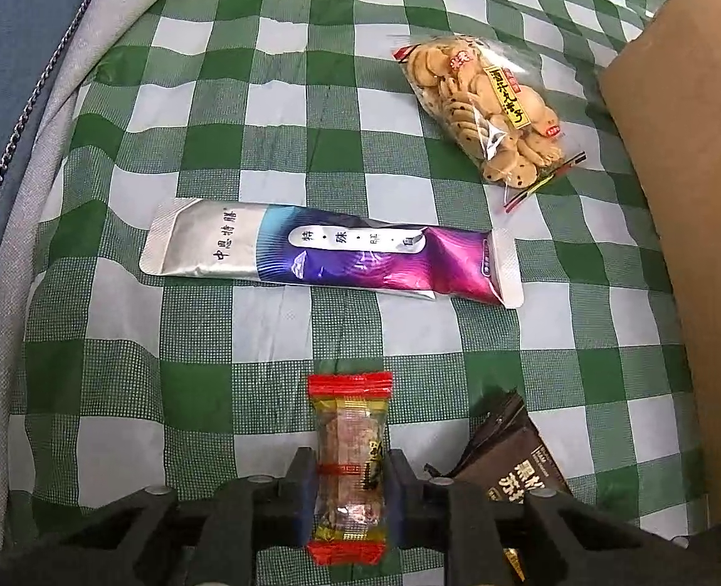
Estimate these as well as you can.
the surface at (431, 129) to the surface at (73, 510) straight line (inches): 9.4
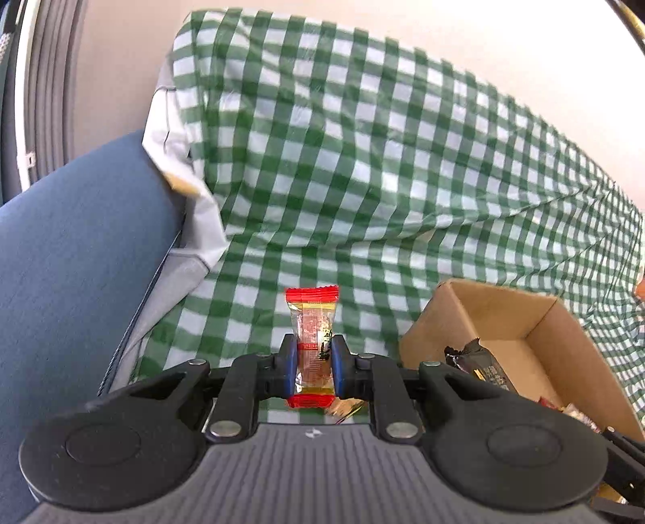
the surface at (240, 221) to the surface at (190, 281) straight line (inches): 7.5
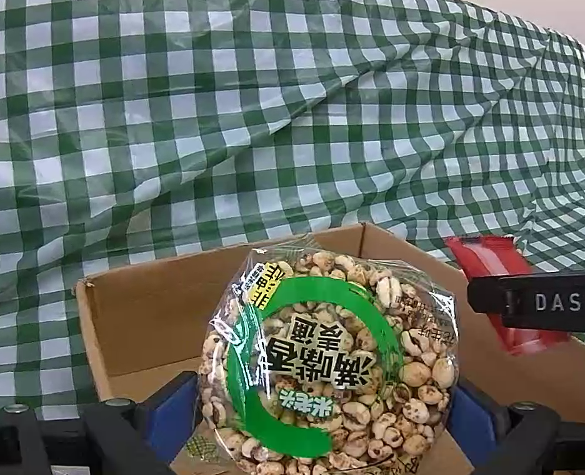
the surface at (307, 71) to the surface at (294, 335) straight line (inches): 23.2
